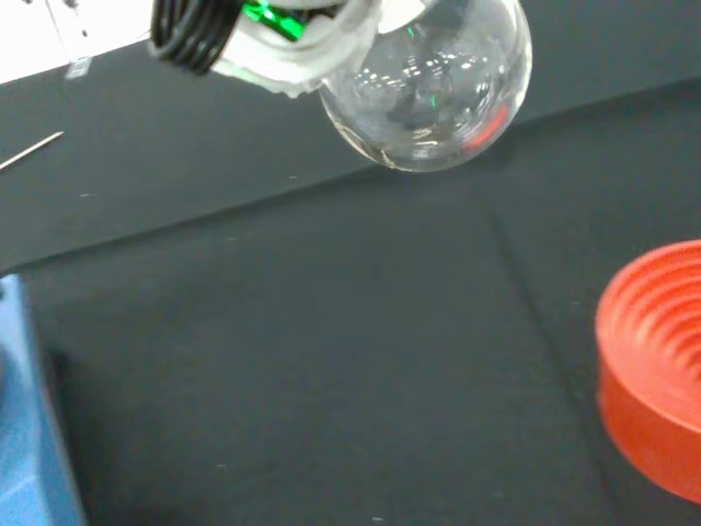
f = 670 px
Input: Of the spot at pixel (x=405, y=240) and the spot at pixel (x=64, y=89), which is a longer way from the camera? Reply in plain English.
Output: The spot at pixel (x=64, y=89) sits farther back.
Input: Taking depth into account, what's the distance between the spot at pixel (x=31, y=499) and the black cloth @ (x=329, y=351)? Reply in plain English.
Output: That's roughly 15.5 cm.
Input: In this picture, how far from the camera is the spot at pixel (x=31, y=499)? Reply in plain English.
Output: 26.0 cm, roughly.
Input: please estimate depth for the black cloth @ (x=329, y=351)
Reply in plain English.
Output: Looks like 36.0 cm.
